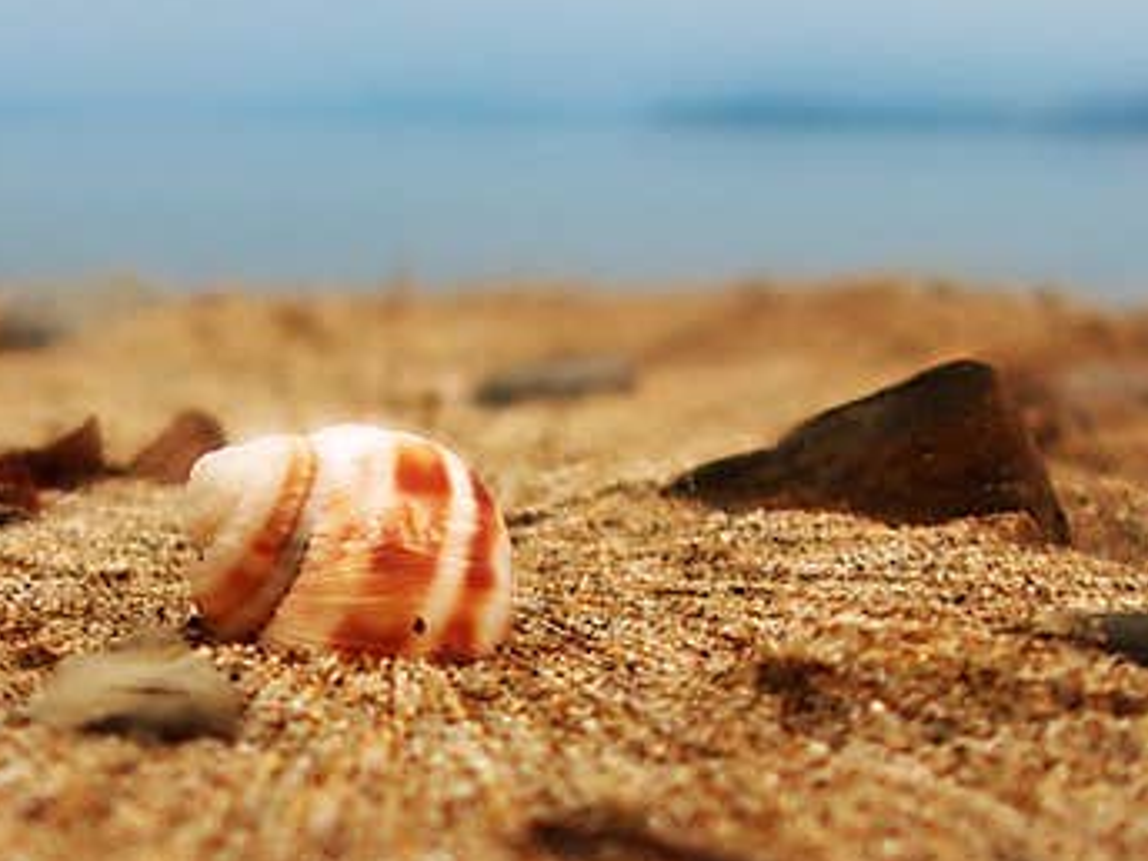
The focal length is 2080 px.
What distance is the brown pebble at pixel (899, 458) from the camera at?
19.6 cm

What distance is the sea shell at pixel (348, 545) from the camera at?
15.0 cm

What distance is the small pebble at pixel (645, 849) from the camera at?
11.6 cm

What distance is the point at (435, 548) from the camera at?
15.2 cm

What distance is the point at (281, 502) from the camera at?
15.1 cm

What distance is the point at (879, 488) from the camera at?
19.5 cm

